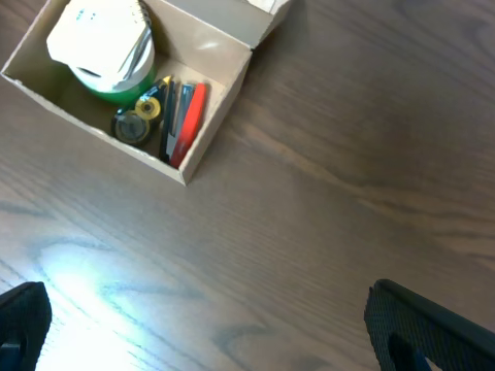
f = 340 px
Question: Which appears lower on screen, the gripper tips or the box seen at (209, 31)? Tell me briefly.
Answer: The gripper tips are lower in the photo.

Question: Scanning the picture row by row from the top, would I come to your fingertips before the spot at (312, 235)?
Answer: No.

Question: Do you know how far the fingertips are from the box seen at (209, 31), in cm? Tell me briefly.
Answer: About 28.8cm from the box seen at (209, 31).

